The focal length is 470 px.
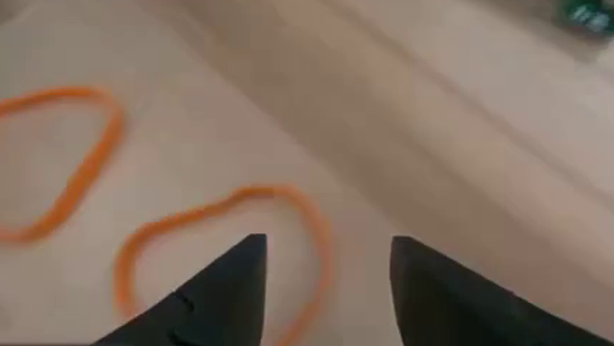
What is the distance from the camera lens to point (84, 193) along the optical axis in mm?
148

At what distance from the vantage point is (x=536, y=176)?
0.487ft

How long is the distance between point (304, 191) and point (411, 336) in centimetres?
6.5

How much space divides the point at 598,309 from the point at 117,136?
0.157 m

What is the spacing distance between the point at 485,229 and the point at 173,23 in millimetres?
131

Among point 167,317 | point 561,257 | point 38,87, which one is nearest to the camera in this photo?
point 167,317

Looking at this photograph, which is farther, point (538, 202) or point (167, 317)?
point (538, 202)

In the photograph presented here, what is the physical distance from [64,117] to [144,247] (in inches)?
2.25

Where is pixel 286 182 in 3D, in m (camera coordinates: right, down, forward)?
(-0.007, 0.003, 0.149)

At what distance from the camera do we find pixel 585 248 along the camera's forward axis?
5.50 inches

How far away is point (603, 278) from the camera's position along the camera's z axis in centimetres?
13.6

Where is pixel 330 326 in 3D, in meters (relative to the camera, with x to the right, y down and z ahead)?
(0.007, 0.043, 0.132)

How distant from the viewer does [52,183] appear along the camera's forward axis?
0.150m

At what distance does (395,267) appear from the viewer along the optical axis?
0.099 metres

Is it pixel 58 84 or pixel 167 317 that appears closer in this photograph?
pixel 167 317

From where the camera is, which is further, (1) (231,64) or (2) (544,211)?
(1) (231,64)

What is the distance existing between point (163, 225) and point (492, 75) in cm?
12.1

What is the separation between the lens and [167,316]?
0.215 ft

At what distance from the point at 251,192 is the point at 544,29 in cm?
12.0

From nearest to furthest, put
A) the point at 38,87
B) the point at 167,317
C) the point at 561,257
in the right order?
the point at 167,317, the point at 561,257, the point at 38,87

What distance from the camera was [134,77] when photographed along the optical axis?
165mm

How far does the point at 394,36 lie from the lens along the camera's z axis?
0.557ft

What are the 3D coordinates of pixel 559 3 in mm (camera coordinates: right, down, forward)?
(93, -62, 173)
